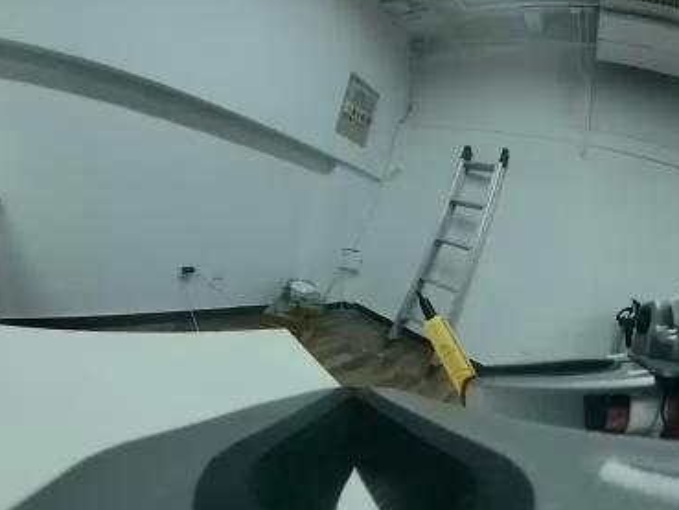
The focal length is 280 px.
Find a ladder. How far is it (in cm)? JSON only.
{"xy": [468, 168], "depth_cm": 227.0}
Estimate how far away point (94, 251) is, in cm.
124.9
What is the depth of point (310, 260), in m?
2.520
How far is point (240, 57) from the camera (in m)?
1.441
